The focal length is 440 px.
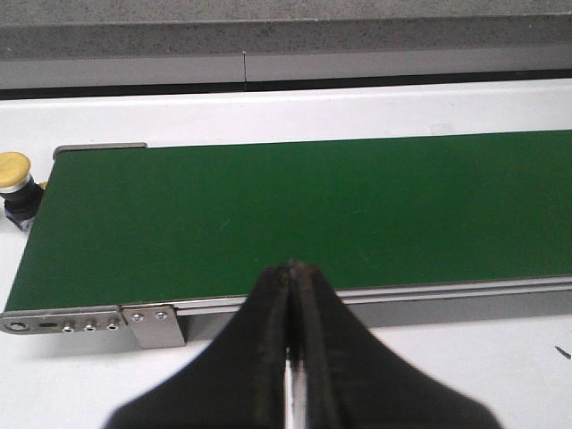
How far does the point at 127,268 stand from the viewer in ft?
1.011

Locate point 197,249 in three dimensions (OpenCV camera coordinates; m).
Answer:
(-0.065, 0.040, 0.320)

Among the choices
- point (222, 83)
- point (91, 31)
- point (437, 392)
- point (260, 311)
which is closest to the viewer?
point (437, 392)

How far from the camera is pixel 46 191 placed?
0.353 metres

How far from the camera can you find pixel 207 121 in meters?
0.505

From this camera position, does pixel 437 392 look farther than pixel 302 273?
No

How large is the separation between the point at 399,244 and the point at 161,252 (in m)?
0.175

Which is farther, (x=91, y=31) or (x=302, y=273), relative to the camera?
(x=91, y=31)

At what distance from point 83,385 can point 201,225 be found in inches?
5.60

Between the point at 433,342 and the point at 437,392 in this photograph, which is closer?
the point at 437,392

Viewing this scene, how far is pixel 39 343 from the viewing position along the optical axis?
34.0 centimetres

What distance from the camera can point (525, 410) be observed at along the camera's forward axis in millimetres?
320

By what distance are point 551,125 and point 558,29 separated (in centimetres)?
10.9

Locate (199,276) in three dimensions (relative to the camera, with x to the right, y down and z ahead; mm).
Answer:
(-61, 57, 306)

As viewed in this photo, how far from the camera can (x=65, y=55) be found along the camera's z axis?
481 mm

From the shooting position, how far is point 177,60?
1.660 feet

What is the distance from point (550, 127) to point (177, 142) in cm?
42.9

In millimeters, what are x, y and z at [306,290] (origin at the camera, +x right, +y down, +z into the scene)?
(4, 21, 97)

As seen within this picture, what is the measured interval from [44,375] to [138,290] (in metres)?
0.107

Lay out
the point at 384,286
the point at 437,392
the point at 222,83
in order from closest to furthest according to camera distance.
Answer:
1. the point at 437,392
2. the point at 384,286
3. the point at 222,83

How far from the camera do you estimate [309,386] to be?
0.241 ft

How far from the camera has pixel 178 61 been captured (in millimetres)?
506

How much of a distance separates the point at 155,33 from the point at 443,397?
0.480 m
